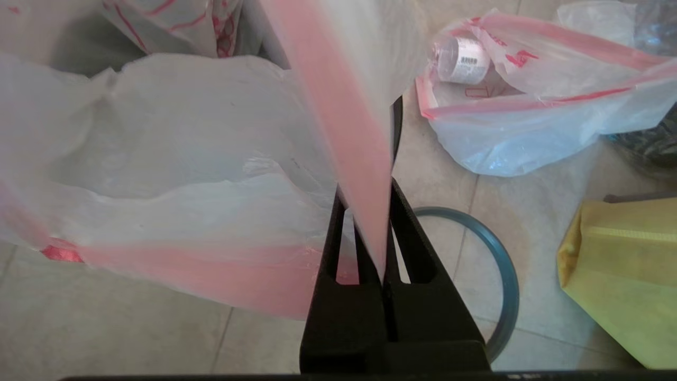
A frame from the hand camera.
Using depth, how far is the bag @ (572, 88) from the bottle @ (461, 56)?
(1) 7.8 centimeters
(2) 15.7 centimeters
(2) 15.7 centimeters
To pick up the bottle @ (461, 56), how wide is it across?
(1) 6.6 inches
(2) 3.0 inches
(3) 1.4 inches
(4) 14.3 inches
(2) 3.0 inches
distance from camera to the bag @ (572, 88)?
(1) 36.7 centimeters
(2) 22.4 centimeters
(1) 36.7 centimeters
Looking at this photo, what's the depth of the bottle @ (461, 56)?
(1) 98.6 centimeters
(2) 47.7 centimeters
(2) 47.7 centimeters
